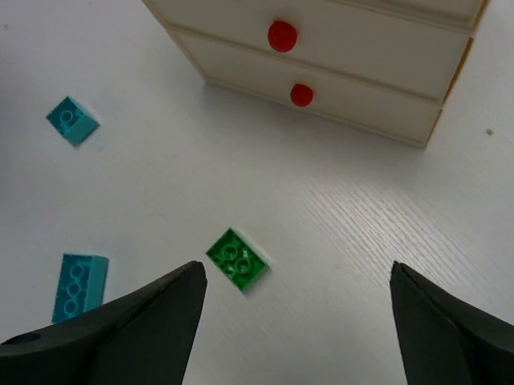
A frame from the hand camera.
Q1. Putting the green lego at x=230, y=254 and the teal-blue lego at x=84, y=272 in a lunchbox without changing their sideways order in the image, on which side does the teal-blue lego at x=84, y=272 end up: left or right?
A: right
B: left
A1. B

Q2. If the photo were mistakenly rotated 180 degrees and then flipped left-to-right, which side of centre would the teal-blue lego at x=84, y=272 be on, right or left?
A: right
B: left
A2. B

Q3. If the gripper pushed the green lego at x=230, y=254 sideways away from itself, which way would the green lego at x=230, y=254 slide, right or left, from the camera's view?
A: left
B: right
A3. A

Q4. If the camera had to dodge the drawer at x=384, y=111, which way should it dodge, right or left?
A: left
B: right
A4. A

